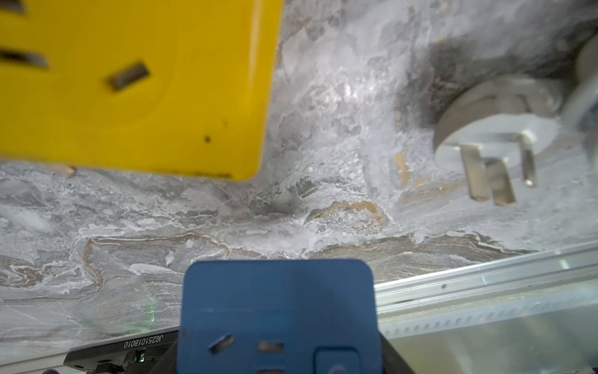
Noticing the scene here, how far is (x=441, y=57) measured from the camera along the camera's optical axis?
0.333ft

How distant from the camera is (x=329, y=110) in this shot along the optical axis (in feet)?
0.357

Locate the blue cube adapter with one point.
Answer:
(276, 333)

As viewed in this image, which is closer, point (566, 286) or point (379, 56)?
point (379, 56)

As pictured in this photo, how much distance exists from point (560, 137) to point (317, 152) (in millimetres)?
123

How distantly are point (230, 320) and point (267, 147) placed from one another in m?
0.071

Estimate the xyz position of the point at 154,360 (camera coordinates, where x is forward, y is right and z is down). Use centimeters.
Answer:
(6.8, -4.3, 4.8)

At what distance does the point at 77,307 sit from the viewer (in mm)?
186

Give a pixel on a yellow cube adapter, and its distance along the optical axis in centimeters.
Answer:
(96,66), 3.4 centimeters

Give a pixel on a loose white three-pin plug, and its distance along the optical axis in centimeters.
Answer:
(487, 150), 9.9 centimeters

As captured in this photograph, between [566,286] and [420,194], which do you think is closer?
[420,194]

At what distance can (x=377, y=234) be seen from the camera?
6.68 inches

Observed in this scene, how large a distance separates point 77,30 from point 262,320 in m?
0.069

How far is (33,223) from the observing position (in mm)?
125

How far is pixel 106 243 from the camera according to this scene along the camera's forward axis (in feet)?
0.468

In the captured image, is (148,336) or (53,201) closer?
(53,201)

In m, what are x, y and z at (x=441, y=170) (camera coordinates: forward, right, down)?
(0.140, 0.075, -0.008)

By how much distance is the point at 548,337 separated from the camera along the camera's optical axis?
358mm

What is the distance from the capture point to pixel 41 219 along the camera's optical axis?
0.125 meters
